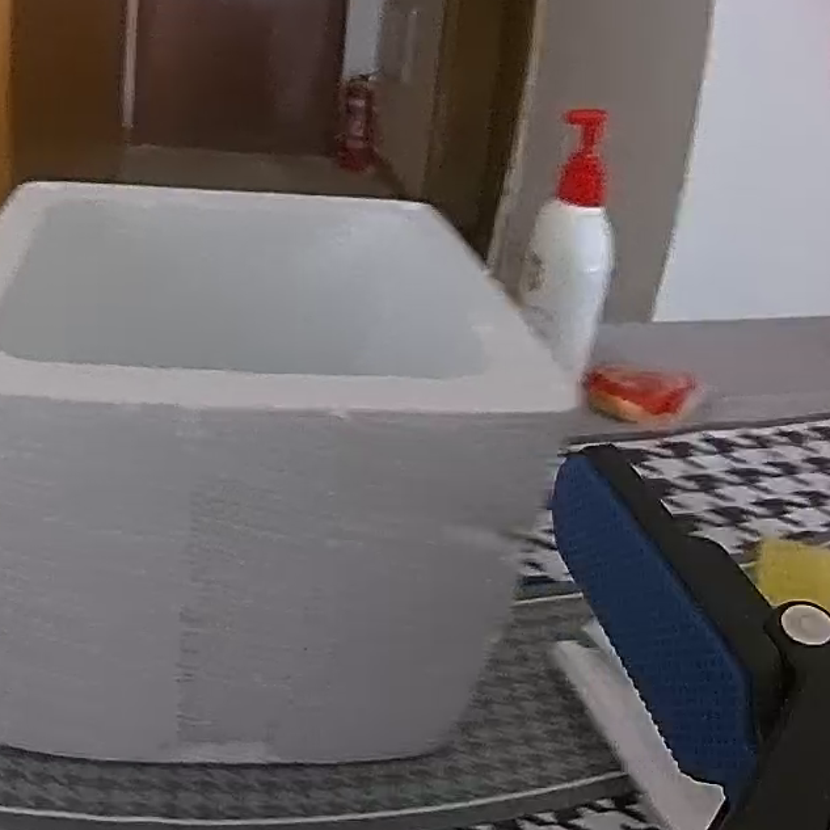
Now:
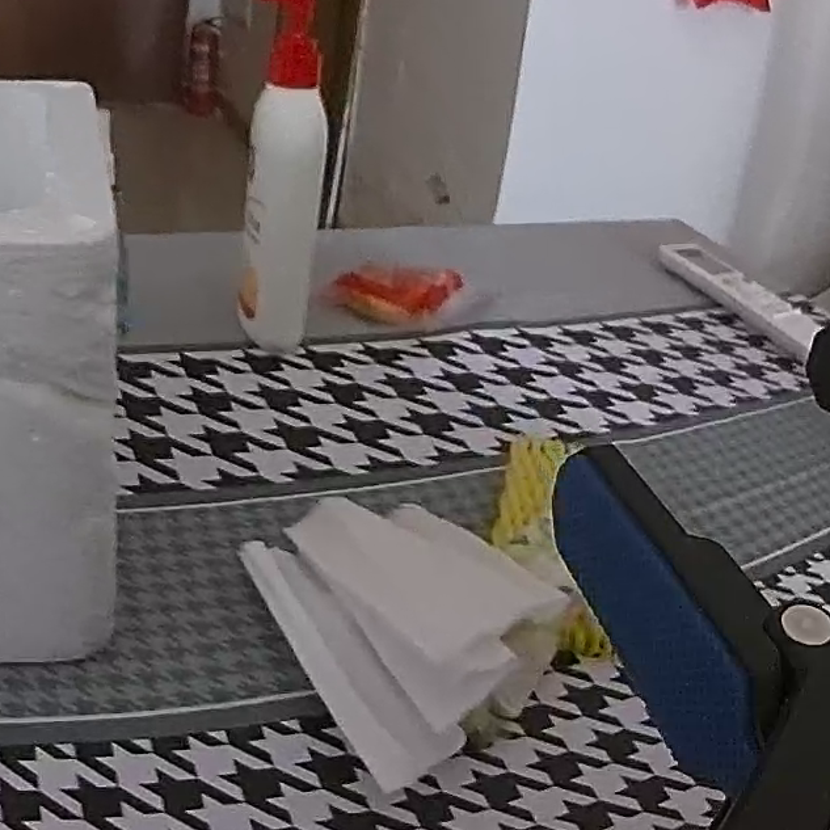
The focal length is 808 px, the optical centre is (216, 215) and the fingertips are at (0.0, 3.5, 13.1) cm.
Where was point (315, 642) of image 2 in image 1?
[624, 729]
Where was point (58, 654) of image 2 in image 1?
[402, 752]
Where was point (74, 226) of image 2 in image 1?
[554, 393]
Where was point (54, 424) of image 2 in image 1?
[498, 564]
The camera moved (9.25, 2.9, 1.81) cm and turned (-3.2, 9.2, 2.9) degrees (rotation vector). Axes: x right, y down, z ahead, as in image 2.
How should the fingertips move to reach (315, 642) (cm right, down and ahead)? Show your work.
Same point in image 1: (624, 729)
Lens distortion: too large to triangulate
Depth by eye ≈ 24.6 cm
Right of the camera ≈ 3.3 cm
Down from the camera ≈ 14.5 cm
Offset = (right, down, depth) − fingertips = (3.3, 14.5, 24.6) − (0.0, 3.5, 13.1) = (3.3, 11.0, 11.5) cm
Would the fingertips close on that exact spot? no
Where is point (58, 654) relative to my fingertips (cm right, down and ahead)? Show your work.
Same point in image 1: (402, 752)
Lens distortion: too large to triangulate
Depth by eye ≈ 24.3 cm
Right of the camera ≈ -5.4 cm
Down from the camera ≈ 15.0 cm
Offset = (right, down, depth) − fingertips = (-5.4, 15.0, 24.3) − (0.0, 3.5, 13.1) = (-5.4, 11.5, 11.2) cm
Would the fingertips close on that exact spot? no
